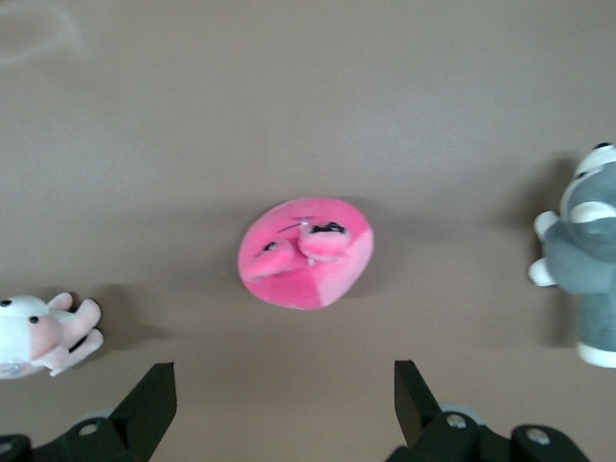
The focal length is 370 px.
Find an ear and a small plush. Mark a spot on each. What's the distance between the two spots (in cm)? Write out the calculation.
Ear: pixel (274, 259), depth ~ 39.1 cm
Small plush: pixel (306, 250), depth ~ 40.1 cm
Offset in the image plane ~ 3.4 cm
Depth offset = 40.1 - 39.1 = 1.0 cm
Straight-line distance = sqrt(offset in the image plane**2 + depth offset**2) = sqrt(3.4**2 + 1.0**2) = 3.5 cm
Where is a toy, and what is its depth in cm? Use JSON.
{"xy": [578, 240], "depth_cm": 43.1}
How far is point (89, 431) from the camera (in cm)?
10.1
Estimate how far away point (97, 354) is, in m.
0.659
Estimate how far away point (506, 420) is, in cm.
59.5
